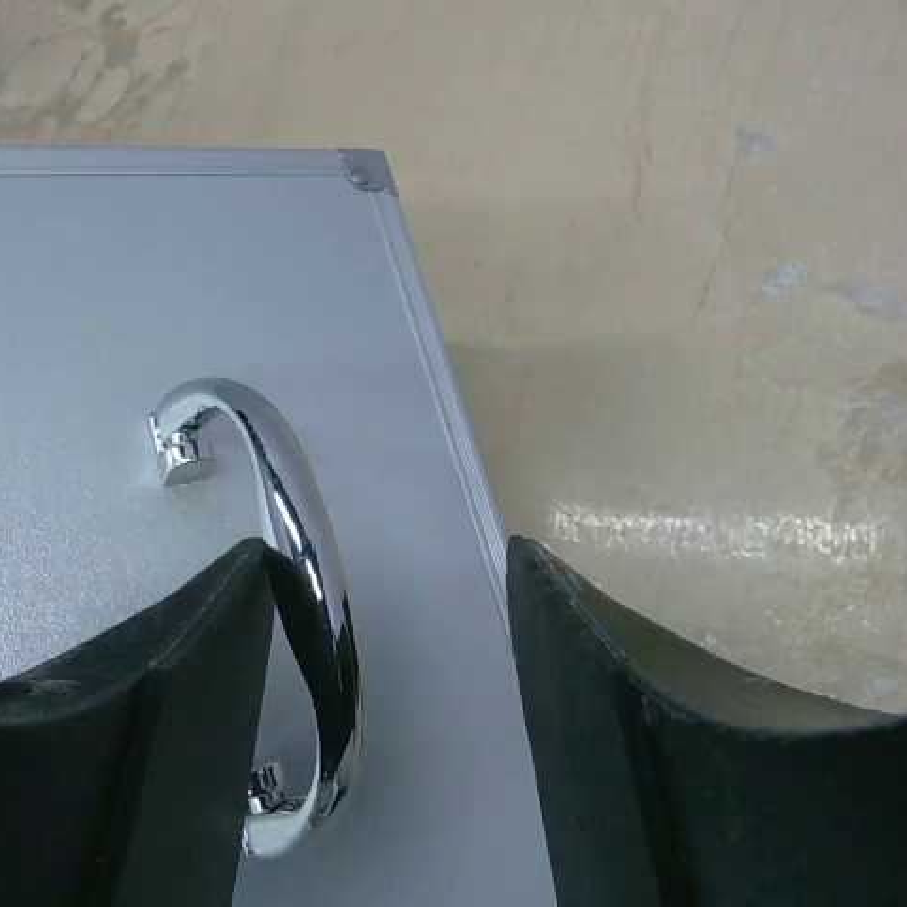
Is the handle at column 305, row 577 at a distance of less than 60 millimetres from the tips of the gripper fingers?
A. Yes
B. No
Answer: A
